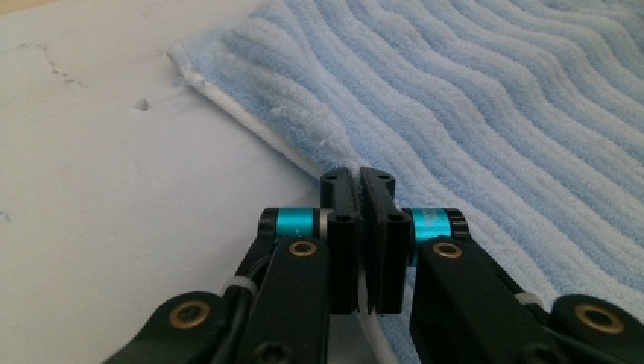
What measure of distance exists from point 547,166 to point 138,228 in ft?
0.505

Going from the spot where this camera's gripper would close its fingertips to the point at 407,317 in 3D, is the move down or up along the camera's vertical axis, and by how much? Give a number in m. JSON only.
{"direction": "down", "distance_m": 0.027}

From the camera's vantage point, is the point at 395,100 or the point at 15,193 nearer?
the point at 15,193

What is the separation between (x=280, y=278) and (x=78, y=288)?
2.90 inches

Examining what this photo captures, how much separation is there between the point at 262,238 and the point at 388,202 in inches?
1.26

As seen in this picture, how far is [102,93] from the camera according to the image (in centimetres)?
13.7

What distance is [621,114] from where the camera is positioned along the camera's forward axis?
0.152 meters

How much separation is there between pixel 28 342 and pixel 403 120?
0.453 ft

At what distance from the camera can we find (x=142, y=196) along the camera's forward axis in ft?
0.370

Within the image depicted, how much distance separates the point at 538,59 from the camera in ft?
0.532

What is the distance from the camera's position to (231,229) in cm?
10.9

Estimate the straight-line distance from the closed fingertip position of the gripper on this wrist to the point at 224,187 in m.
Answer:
0.045

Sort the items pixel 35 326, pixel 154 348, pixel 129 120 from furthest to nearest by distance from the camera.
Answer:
pixel 129 120
pixel 35 326
pixel 154 348

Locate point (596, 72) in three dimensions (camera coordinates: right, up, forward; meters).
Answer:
(0.140, 0.055, 0.166)

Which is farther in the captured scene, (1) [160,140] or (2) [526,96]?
(2) [526,96]

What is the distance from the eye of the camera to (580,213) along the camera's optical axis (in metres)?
0.121

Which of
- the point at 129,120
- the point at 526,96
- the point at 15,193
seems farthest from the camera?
the point at 526,96

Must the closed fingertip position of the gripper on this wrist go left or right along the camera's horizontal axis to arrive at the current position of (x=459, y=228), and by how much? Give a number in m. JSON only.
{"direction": "right", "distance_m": 0.022}

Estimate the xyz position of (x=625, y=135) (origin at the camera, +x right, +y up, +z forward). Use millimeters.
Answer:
(135, 20, 145)

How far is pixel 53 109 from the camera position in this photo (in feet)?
0.429

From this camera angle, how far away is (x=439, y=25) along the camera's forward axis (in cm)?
17.5

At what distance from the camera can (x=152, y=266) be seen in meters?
0.100

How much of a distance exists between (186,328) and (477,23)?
200mm

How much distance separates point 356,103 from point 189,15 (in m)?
0.105

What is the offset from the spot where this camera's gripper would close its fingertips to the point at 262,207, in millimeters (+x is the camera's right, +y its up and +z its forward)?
(-31, -2, 1)

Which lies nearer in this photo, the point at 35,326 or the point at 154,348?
the point at 154,348

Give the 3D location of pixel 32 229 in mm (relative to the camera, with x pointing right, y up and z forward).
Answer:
(-92, -16, 104)
